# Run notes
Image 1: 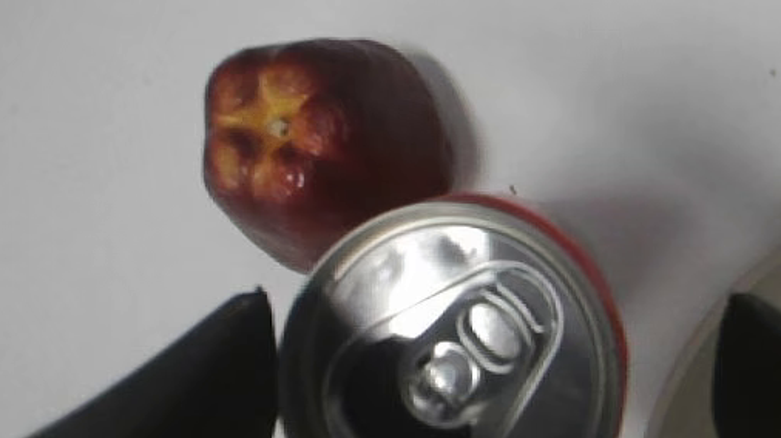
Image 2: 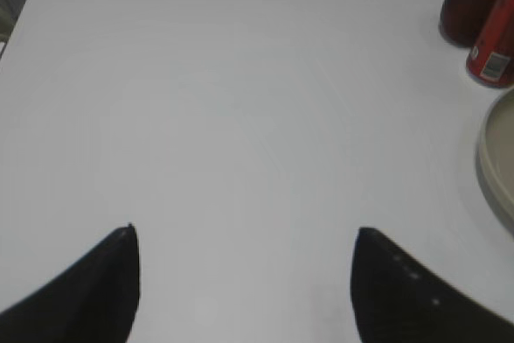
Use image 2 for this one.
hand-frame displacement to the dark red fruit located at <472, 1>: Right by 23.9 cm, up by 5.6 cm and forward by 37.1 cm.
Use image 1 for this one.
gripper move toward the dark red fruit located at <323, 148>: Left by 4.2 cm, up by 0.7 cm and forward by 7.7 cm.
